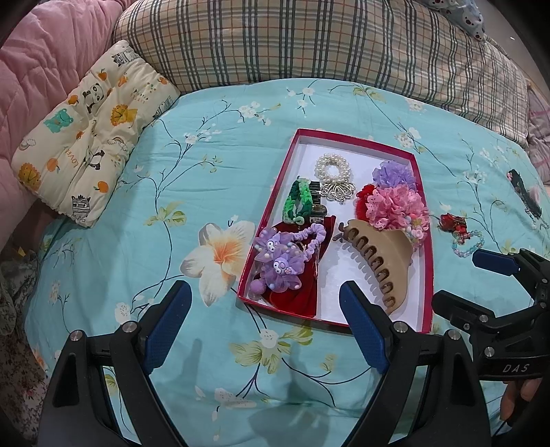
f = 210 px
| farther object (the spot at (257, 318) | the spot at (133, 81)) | spot at (133, 81) |
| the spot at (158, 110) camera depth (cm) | 41.8 |
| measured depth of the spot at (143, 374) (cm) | 4.7 |
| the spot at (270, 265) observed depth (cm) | 20.0 |
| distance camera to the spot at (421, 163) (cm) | 30.7 |
